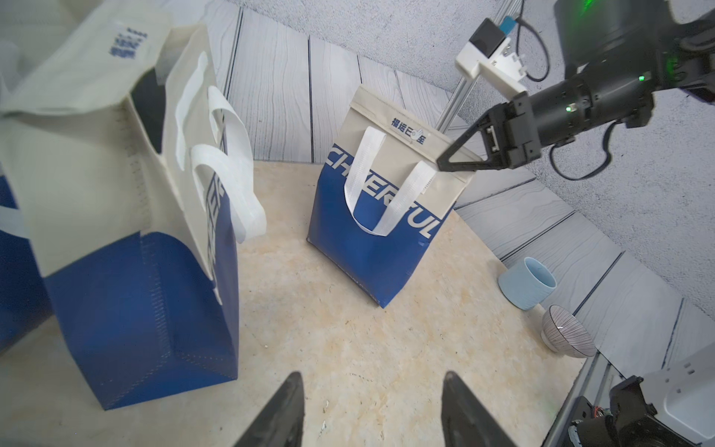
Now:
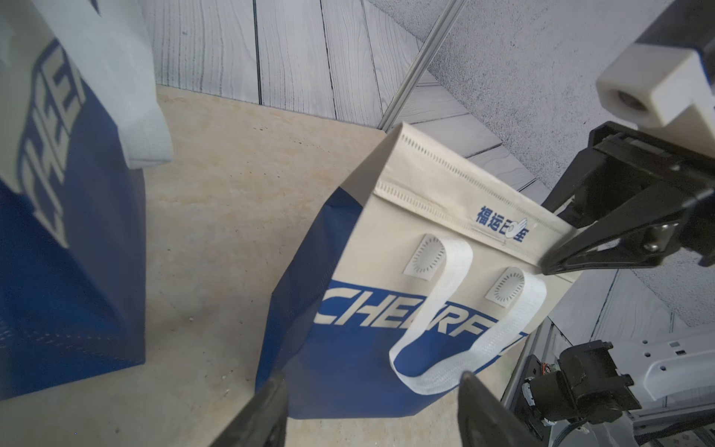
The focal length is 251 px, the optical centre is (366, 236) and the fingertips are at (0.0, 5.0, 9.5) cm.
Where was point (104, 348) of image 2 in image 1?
[216, 365]
